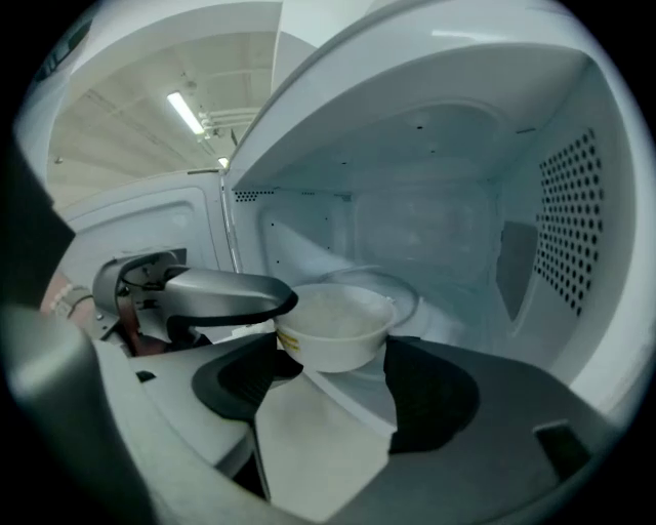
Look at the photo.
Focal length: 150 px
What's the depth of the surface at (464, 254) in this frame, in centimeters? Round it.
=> 21 cm
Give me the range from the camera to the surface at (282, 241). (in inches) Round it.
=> 10 in
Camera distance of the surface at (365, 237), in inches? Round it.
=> 14 in
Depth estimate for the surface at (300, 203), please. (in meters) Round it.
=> 0.26 m
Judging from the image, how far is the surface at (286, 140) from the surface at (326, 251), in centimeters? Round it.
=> 26 cm
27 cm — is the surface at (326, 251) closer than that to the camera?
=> No
